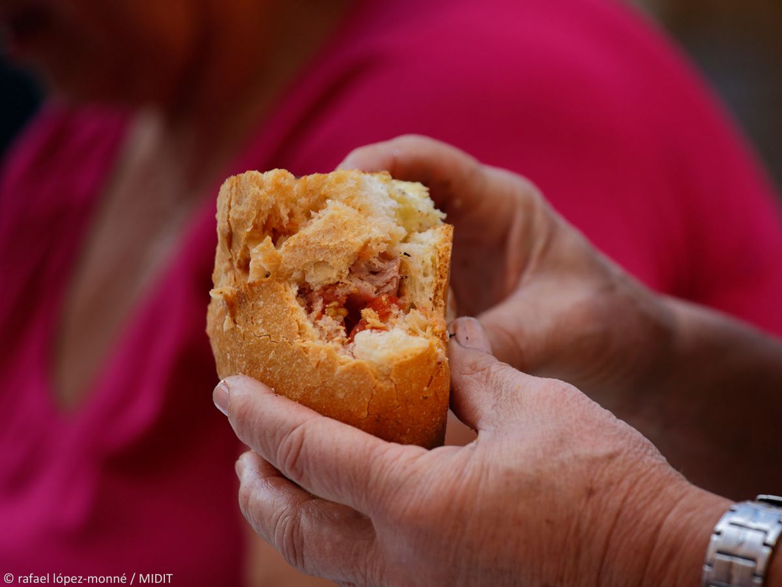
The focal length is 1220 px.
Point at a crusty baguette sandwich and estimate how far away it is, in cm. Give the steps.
Location: (336, 296)
Opposite edges: (245, 173), (439, 441)
Apparent size = √((439 - 245)² + (441 - 173)²) = 331 px
Actual size ≈ 11.0 cm
Distance = focal length · actual size / apparent size = 1220 · 11.0 / 331 = 40.5 cm
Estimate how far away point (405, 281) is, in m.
0.415
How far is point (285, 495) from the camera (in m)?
0.401
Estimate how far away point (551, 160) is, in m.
0.556
